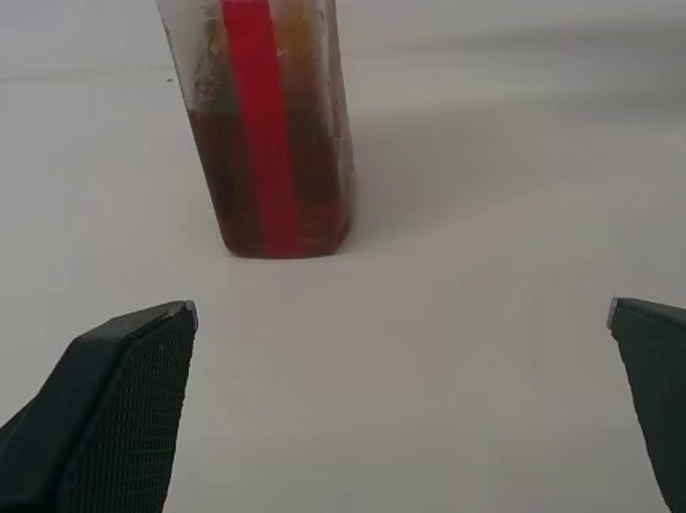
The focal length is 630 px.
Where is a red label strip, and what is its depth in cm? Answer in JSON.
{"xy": [266, 162], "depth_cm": 18.8}
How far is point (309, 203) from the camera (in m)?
0.20
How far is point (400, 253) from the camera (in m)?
0.21
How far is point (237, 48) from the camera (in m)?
0.17
